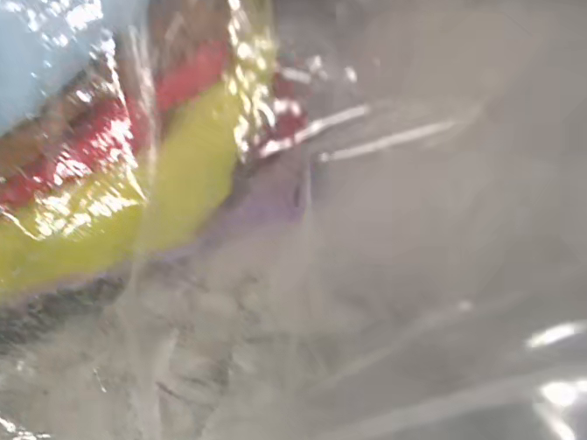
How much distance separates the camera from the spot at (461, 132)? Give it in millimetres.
264 millimetres

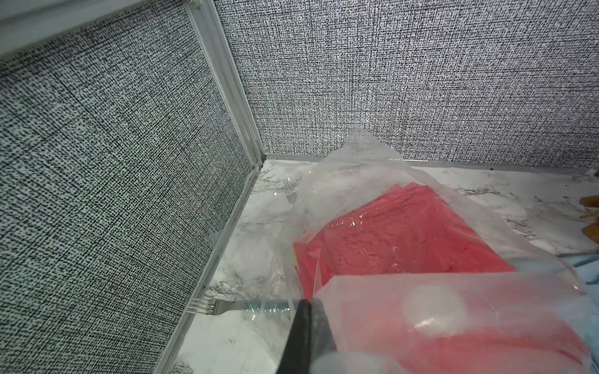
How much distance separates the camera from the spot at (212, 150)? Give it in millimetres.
495 millimetres

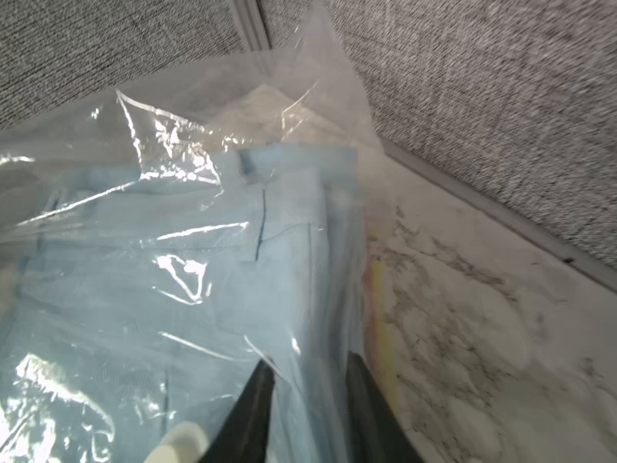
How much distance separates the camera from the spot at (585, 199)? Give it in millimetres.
244 millimetres

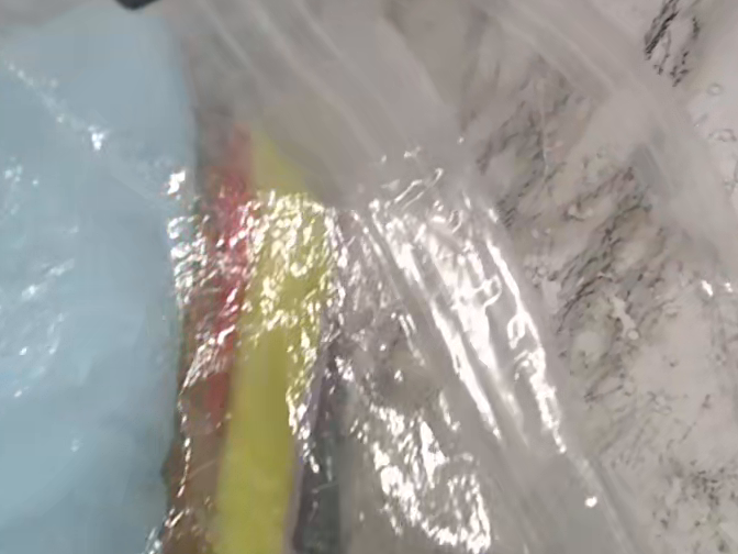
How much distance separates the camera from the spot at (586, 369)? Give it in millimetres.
308 millimetres

